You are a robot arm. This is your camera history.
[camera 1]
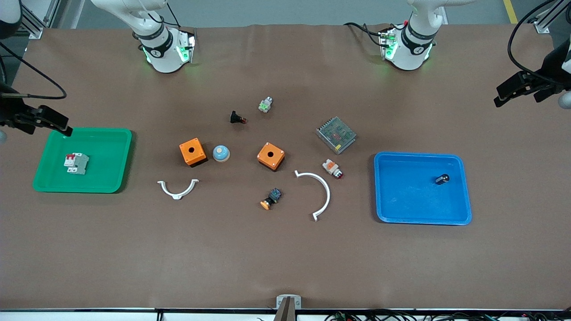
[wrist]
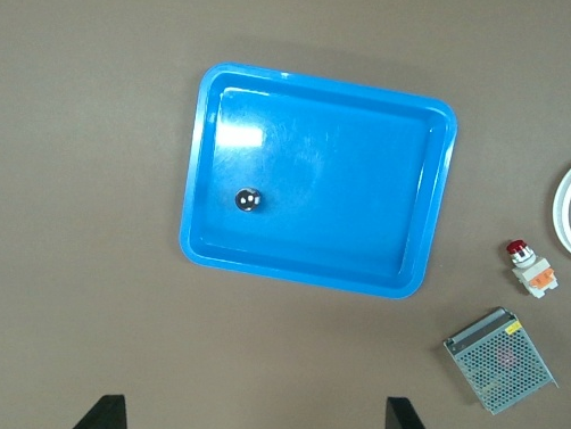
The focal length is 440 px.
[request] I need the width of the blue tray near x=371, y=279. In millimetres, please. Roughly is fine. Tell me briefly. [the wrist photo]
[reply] Just about 334 millimeters.
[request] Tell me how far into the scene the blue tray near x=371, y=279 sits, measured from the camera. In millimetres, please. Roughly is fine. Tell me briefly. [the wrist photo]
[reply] It's about 610 millimeters away.
